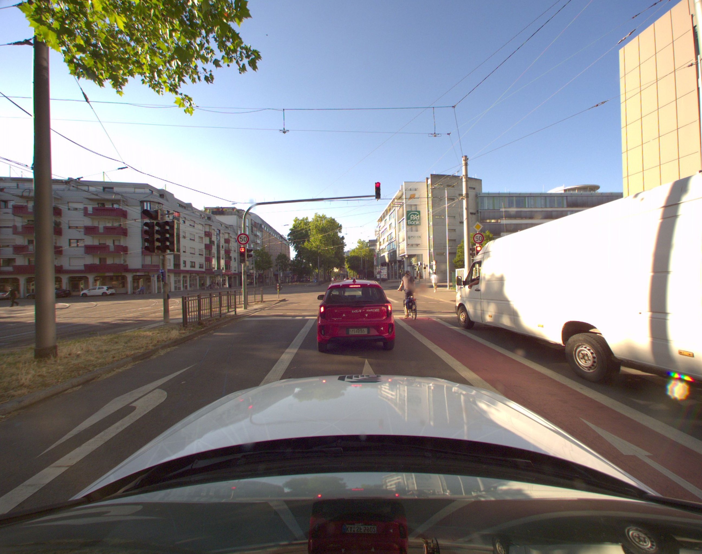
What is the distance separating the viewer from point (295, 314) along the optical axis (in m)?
11.2

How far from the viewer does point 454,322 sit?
8889 mm

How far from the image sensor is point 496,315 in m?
6.11

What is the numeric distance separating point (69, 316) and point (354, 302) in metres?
16.8

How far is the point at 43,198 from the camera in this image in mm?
4583

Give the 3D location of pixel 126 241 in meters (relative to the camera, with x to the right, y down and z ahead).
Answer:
(-35.58, -5.27, 40.83)

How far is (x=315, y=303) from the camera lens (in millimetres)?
15979

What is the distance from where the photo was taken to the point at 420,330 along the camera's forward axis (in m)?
7.41

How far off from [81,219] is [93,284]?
991 centimetres

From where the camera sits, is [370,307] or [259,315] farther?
[259,315]

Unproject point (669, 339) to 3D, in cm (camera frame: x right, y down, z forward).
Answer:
(341, 69, 286)

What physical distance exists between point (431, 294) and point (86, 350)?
19.1 meters

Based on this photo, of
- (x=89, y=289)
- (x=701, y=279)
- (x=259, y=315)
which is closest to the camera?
(x=701, y=279)

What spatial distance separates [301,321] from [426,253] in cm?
6124

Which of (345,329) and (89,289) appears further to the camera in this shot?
(89,289)

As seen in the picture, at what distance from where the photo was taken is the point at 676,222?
2.87 metres

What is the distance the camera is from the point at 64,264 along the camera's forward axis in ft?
128

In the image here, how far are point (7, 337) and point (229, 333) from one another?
7.44 metres

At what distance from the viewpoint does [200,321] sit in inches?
324

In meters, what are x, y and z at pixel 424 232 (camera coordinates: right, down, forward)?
(17.49, -10.85, 66.91)

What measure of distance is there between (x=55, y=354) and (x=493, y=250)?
29.4 ft

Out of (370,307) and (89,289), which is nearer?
(370,307)

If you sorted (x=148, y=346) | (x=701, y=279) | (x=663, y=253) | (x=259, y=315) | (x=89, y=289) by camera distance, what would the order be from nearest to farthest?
(x=701, y=279) → (x=663, y=253) → (x=148, y=346) → (x=259, y=315) → (x=89, y=289)
